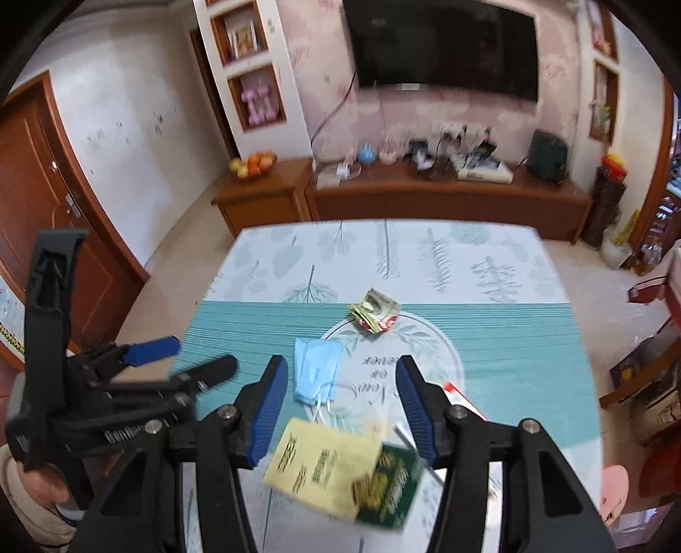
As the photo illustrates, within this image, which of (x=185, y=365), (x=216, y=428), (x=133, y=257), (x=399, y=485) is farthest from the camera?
(x=133, y=257)

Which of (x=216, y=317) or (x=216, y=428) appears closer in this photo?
(x=216, y=428)

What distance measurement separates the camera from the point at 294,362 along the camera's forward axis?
1.089 feet

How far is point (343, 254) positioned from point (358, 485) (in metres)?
0.366

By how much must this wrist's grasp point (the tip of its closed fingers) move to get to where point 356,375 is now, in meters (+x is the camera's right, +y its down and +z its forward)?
(0.018, 0.067, 0.184)

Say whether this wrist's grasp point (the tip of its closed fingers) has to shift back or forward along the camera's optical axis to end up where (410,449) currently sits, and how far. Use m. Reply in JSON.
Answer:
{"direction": "forward", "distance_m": 0.080}

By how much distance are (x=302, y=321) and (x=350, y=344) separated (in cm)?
8.3

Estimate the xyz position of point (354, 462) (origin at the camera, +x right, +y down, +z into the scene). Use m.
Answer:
(0.012, 0.162, 0.212)

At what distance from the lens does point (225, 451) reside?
64 mm

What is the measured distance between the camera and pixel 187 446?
65 millimetres

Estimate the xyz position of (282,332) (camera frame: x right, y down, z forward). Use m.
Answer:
(-0.087, 0.058, 0.374)

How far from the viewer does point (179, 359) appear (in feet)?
1.198

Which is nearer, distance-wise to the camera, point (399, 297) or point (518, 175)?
point (399, 297)

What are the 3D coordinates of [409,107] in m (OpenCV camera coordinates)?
(0.382, -1.046, 1.161)

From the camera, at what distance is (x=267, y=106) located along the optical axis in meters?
1.175

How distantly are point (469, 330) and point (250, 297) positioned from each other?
351mm

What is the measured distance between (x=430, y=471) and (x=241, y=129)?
1.689 meters

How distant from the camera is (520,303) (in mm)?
333

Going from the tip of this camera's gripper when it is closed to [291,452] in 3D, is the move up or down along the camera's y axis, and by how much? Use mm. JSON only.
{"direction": "down", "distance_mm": 130}

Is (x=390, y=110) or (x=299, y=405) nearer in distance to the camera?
(x=299, y=405)

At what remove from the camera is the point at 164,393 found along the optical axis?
106 mm

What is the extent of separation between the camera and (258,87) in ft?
3.547

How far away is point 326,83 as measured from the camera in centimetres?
109.9

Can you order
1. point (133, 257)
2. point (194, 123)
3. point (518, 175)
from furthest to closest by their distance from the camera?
point (194, 123) > point (133, 257) > point (518, 175)

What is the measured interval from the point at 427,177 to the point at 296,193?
0.673m

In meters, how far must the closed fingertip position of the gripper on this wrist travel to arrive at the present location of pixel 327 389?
0.196

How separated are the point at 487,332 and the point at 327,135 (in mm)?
1472
